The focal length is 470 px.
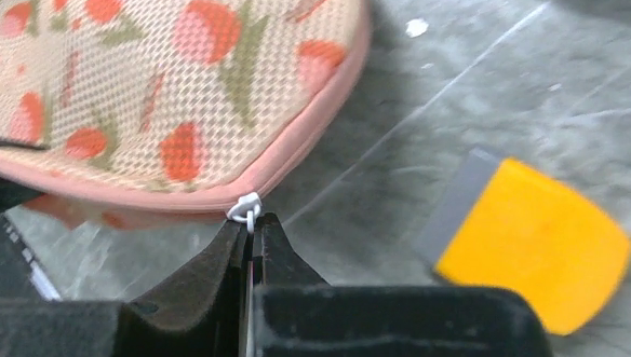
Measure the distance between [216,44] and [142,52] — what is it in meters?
0.03

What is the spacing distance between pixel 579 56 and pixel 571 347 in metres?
0.09

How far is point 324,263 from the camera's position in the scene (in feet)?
0.65

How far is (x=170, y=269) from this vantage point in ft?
0.78

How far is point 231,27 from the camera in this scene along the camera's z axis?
0.491ft

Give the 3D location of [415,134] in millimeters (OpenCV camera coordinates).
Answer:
(38, -17, 184)

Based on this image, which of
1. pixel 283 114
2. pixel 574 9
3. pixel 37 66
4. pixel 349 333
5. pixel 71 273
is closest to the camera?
pixel 349 333

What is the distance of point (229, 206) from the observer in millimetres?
133

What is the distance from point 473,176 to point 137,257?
18.1cm

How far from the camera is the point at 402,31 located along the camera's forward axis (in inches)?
7.50

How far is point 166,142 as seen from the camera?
14.6cm

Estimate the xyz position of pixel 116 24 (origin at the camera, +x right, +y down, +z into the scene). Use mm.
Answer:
(-74, -57, 166)

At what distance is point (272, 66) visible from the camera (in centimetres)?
14.2

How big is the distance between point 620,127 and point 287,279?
12.4cm

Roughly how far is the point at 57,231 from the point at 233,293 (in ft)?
0.83

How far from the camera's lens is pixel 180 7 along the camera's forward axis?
0.516ft

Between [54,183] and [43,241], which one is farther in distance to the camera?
[43,241]

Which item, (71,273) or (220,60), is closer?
(220,60)

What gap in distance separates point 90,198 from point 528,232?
133 millimetres

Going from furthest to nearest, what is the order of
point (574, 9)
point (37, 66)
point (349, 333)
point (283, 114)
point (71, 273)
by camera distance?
point (71, 273), point (37, 66), point (574, 9), point (283, 114), point (349, 333)

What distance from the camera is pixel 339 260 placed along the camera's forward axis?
19.4cm

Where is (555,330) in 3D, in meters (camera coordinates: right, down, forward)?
(0.068, 0.043, 0.141)

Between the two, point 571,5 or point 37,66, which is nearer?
point 571,5
